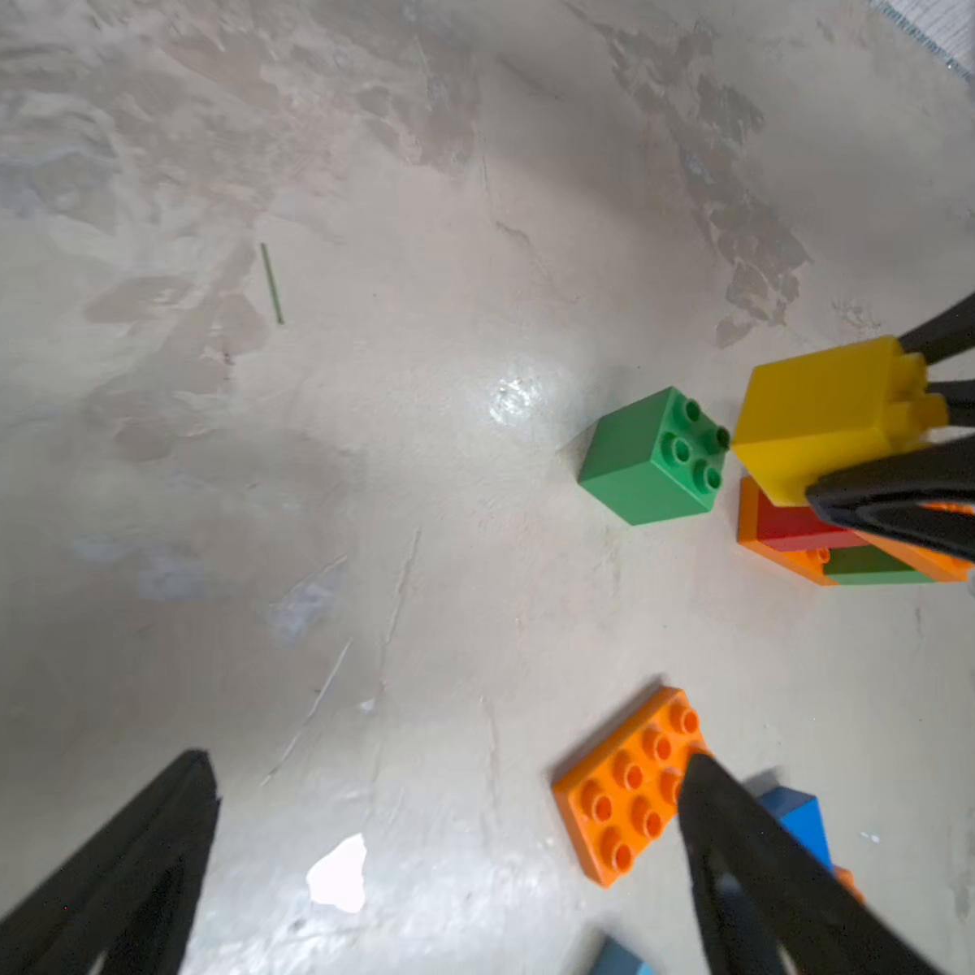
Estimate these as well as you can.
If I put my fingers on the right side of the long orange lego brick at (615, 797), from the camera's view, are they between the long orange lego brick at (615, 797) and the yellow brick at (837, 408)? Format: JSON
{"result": "yes"}
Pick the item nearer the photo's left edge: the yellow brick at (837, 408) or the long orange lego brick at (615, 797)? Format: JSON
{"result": "the long orange lego brick"}
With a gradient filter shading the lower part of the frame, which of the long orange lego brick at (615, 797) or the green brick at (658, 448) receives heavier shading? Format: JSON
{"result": "the long orange lego brick"}
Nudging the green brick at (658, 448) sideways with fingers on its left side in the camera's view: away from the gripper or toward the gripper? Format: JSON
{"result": "away from the gripper"}
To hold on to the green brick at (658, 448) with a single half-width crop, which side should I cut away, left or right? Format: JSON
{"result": "left"}
